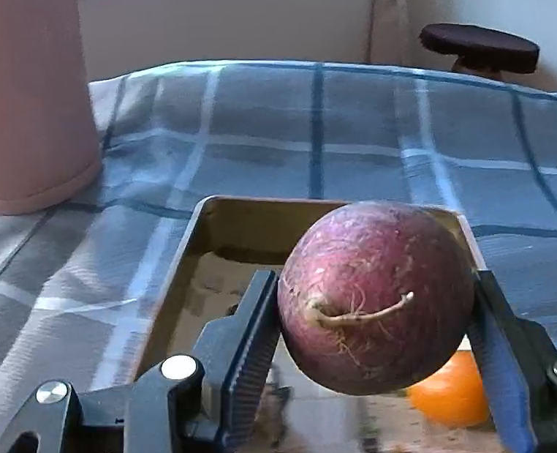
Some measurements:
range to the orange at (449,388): 6.5 inches.
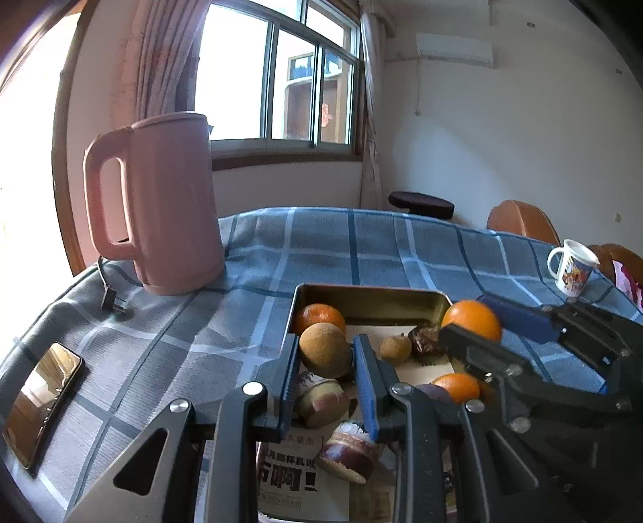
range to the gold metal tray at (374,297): 9.3 inches.
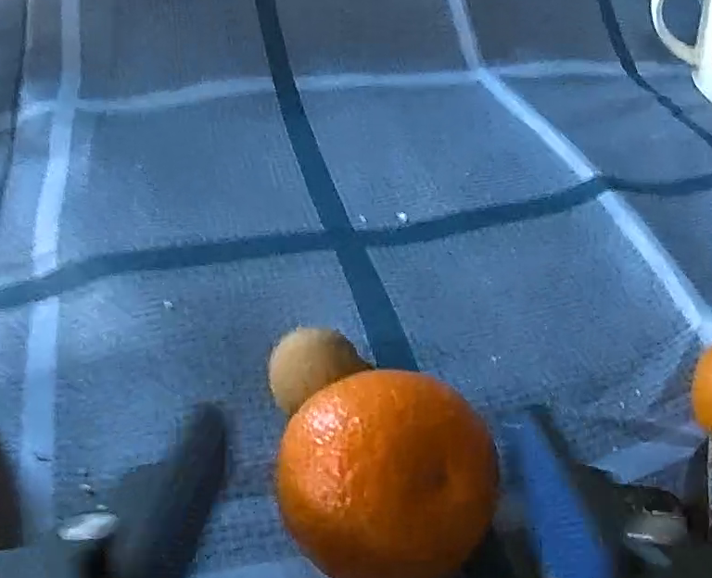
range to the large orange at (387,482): 3.8 inches.
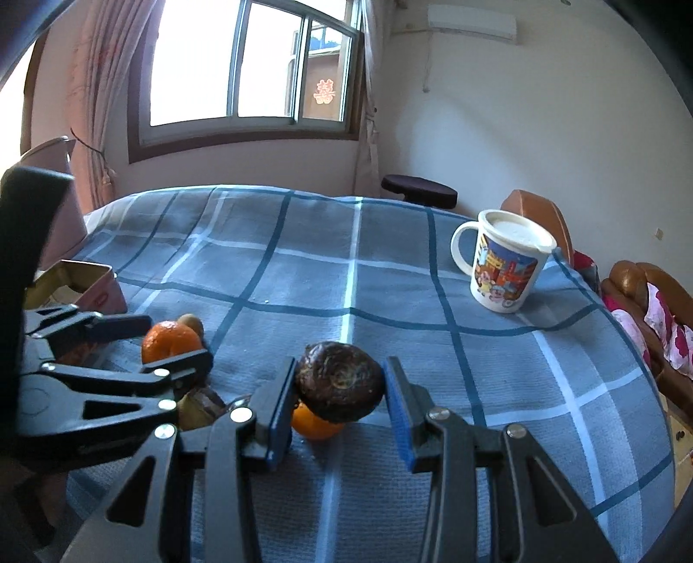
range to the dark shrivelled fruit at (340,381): 4.0 inches.
